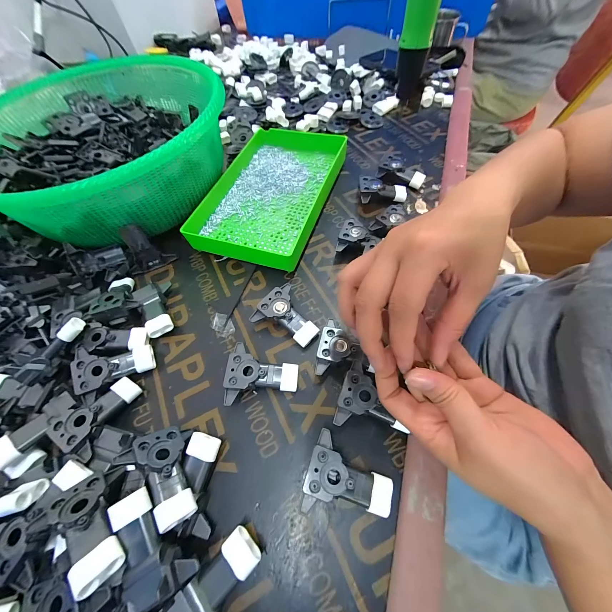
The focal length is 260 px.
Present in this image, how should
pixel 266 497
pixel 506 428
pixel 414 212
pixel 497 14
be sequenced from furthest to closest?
pixel 497 14
pixel 414 212
pixel 266 497
pixel 506 428

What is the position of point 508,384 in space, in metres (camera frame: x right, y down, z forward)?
(0.220, 0.085, 0.283)

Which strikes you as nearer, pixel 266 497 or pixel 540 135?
pixel 266 497

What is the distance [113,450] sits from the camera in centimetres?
22.1

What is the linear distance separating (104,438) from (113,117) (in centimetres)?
47.0

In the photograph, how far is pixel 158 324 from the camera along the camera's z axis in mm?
278

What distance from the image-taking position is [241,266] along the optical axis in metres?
0.33

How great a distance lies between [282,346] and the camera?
0.902 ft

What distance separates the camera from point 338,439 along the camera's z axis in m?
0.23

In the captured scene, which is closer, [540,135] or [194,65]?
[540,135]

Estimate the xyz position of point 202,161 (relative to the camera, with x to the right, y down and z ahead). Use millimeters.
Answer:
(-127, -177, 321)

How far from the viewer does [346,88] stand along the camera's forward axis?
52.3cm

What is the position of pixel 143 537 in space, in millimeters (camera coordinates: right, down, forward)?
(-108, 155, 175)

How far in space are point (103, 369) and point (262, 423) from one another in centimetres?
16.2

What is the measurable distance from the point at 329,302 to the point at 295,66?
630mm

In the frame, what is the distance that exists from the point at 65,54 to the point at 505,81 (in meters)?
1.29

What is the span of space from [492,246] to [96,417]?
0.34 m

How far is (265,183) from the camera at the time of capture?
0.38 m

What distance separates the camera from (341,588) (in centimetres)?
18.3

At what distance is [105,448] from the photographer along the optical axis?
222mm

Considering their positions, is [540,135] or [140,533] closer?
[140,533]

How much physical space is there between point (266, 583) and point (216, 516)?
57 mm

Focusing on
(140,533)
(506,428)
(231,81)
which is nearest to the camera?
(506,428)
